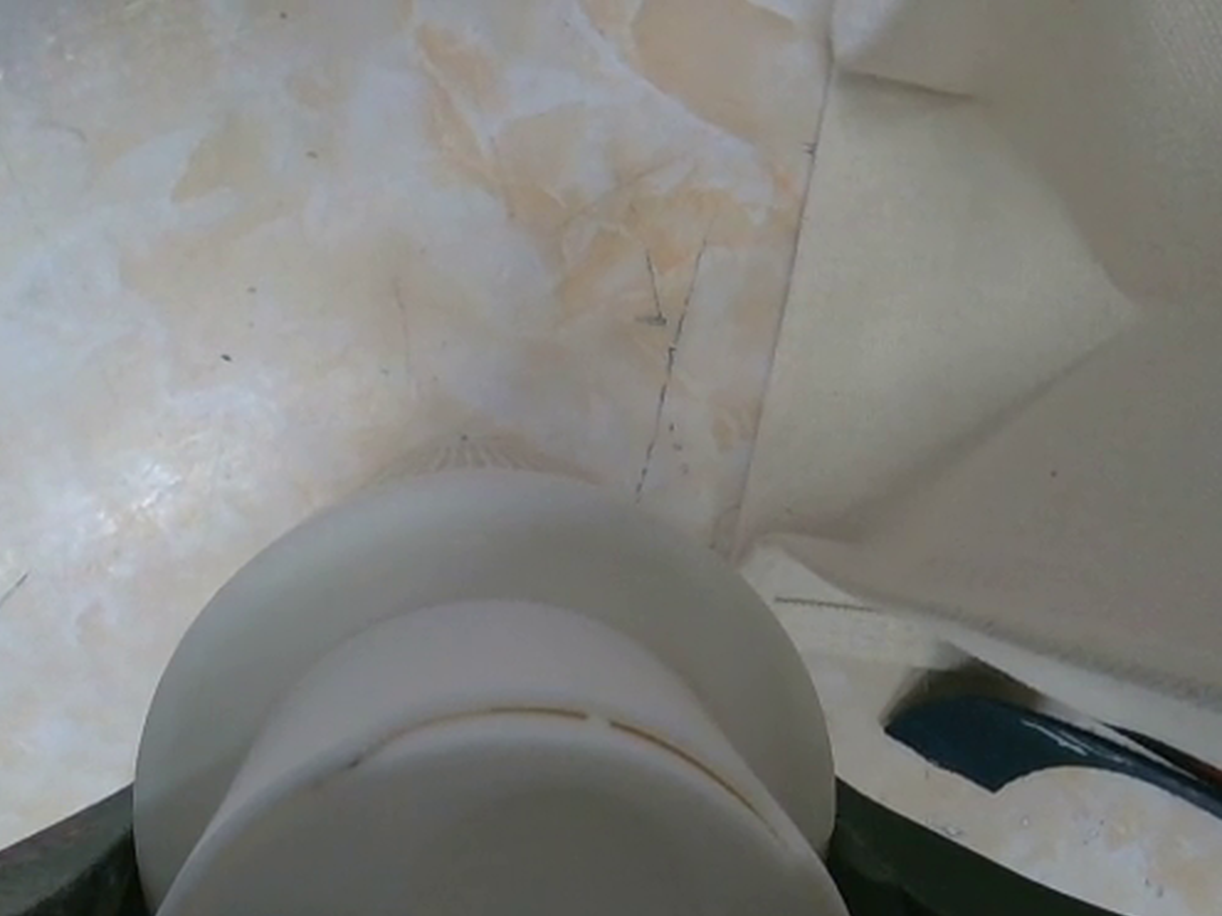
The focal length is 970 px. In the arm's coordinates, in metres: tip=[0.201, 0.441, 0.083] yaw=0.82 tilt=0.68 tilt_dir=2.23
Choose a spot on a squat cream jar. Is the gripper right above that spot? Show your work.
Squat cream jar: at (482, 811)
Where the gripper would land: (506, 727)
Error right in the image ≈ -0.010 m
Error up in the image ≈ 0.021 m (measured parallel to the ground, though from here the point appears below the landing spot)
Image right, in the arm's axes = (cos(yaw), sin(yaw)) = (cos(0.82), sin(0.82)) = (0.682, 0.731)
Image up, in the arm's axes = (-sin(yaw), cos(yaw)) = (-0.731, 0.682)
Move = error right · image right + error up · image up = -0.010 · (0.682, 0.731) + 0.021 · (-0.731, 0.682) = (-0.022, 0.007) m
Target = tip + move = (0.201, 0.441) + (-0.022, 0.007) = (0.179, 0.448) m
Length of the move = √((-0.022)² + 0.007²) = 0.023 m
Lined up (within 0.02 m)? 0.023 ≥ 0.02, so no
